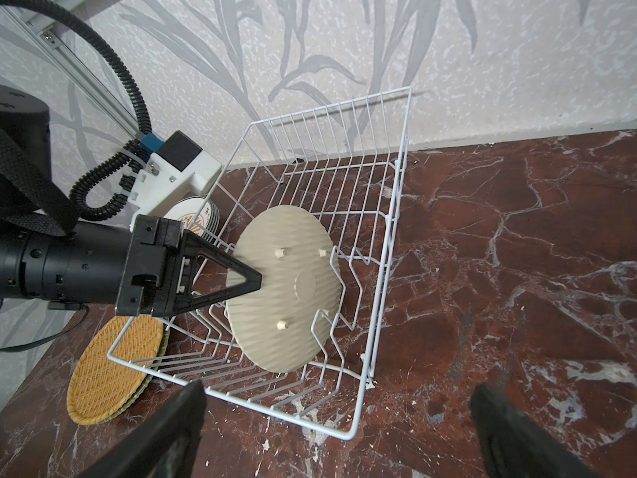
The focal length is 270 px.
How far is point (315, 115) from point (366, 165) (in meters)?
0.158

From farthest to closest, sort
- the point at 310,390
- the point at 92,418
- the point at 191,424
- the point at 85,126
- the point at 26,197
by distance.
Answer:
the point at 85,126
the point at 92,418
the point at 310,390
the point at 26,197
the point at 191,424

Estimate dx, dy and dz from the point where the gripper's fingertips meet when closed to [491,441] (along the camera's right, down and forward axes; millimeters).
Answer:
(47, 7, -15)

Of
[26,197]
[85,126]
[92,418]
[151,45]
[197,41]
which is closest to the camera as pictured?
[26,197]

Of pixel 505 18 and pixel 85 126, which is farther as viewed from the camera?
pixel 85 126

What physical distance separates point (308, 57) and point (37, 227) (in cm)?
45.6

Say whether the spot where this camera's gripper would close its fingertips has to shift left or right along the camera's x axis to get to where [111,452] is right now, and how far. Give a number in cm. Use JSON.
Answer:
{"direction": "left", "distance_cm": 5.7}

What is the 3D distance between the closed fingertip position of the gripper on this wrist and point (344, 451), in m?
0.261

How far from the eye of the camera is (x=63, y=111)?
68.1 centimetres

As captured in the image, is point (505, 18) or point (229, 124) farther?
point (229, 124)

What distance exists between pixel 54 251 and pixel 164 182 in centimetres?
8.3

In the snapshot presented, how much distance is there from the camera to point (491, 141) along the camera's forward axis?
456 millimetres

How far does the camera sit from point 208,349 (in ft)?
1.472

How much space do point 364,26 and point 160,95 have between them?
0.526 meters

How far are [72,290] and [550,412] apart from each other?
0.413 m

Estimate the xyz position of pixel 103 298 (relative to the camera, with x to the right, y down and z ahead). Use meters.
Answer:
(-0.157, 0.041, 0.208)

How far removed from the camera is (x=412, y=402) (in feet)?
0.956

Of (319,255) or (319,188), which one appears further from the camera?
(319,188)

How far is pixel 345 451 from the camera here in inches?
11.53

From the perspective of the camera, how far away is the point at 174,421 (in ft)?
0.265

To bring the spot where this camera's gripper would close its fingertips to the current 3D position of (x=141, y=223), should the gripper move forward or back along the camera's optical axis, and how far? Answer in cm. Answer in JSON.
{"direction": "forward", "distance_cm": 10.2}

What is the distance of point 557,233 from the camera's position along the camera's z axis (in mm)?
324

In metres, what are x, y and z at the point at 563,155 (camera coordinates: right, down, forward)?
(0.368, -0.116, 0.378)

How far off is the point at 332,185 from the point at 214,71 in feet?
1.098

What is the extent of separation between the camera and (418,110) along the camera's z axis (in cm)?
49.4

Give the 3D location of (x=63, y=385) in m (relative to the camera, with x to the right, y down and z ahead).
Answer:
(-0.480, 0.258, 0.537)

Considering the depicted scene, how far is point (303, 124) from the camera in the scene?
23.77 inches
